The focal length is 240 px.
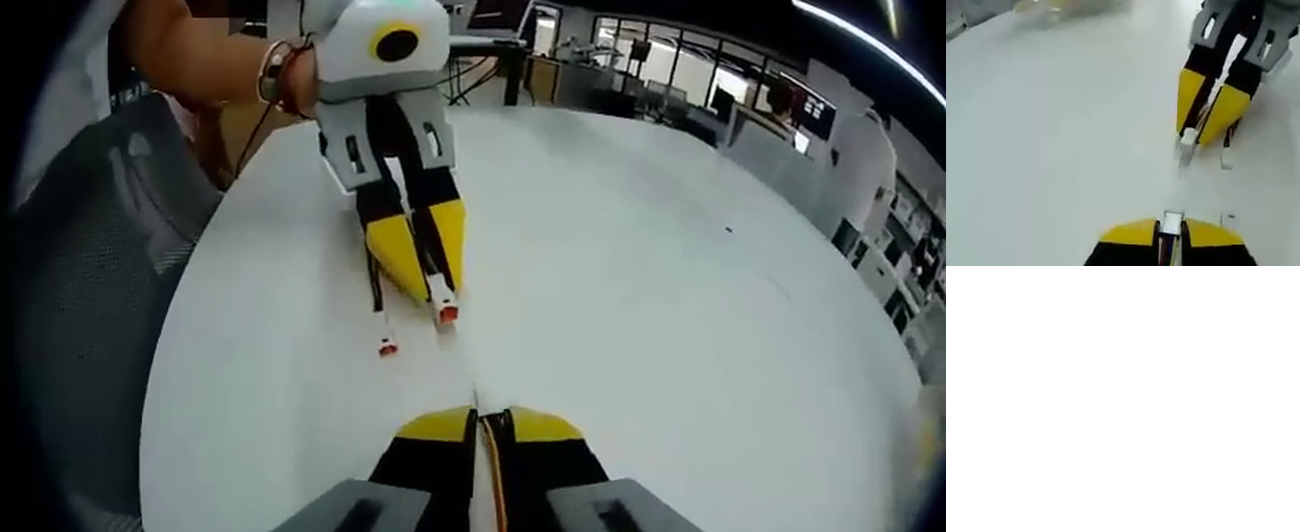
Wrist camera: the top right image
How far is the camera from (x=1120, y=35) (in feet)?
1.379

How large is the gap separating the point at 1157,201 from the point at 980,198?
14.5cm

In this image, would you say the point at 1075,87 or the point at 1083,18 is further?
the point at 1083,18

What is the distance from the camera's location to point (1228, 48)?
0.177 m

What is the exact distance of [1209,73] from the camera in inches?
6.46

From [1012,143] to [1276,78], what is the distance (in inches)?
12.33

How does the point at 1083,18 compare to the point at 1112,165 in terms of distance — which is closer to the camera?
the point at 1112,165

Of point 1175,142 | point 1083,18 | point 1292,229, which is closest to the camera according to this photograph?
point 1292,229

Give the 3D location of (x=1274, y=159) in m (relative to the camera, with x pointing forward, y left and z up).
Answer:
(0.162, -0.118, -0.024)

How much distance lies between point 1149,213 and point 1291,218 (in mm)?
95

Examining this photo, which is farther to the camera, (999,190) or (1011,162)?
(1011,162)

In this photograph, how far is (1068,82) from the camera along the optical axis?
0.298 m

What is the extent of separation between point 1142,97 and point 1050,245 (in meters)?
0.172

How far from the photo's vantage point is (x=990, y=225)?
152mm

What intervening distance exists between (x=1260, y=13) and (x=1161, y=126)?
0.131 meters

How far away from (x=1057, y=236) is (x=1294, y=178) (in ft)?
0.566

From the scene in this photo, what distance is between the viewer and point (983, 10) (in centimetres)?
205.0

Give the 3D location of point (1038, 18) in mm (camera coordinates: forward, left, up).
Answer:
(665, 282, 344)

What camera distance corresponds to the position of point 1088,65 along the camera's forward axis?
0.330m

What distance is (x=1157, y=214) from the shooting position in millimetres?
148

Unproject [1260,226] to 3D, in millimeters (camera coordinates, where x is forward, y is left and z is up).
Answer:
(125, -82, -62)

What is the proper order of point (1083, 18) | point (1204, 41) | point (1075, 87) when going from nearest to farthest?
1. point (1204, 41)
2. point (1075, 87)
3. point (1083, 18)

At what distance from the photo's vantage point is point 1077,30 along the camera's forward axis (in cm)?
48.3
